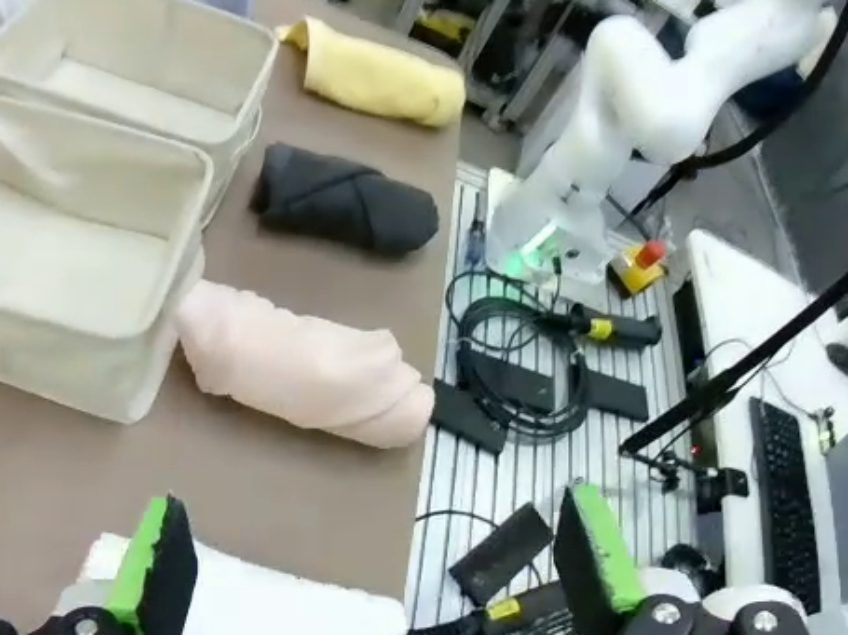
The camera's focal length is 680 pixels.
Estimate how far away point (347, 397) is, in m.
0.572
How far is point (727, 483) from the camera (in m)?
0.899
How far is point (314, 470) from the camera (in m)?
0.610
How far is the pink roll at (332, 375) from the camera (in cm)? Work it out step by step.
Physical size ≈ 23.1 cm
Endpoints: (179, 332), (432, 403)
Apparent size = sqrt((432 - 179)^2 + (403 - 332)^2) = 263 px
Depth = focal length * physical size / apparent size = 680 * 23.1 / 263 = 59.7 cm
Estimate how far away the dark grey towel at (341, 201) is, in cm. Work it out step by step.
Physical size ≈ 20.7 cm
Endpoints: (258, 181), (437, 226)
Apparent size = sqrt((437 - 258)^2 + (226 - 181)^2) = 185 px
Depth = focal length * physical size / apparent size = 680 * 20.7 / 185 = 76.1 cm
